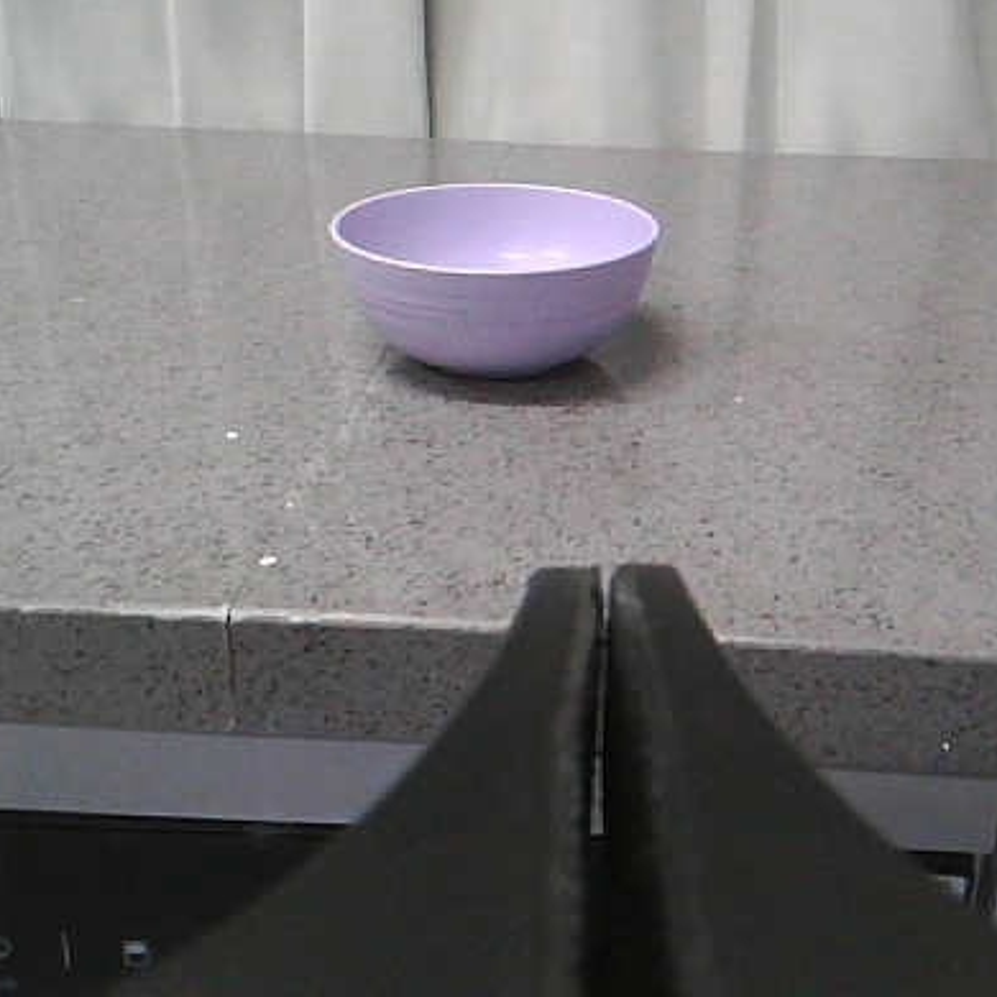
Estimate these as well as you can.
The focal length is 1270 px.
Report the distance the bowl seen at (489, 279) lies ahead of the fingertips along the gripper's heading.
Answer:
334 mm
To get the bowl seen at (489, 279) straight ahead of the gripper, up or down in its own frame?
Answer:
down
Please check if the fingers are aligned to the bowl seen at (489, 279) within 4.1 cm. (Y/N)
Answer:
N
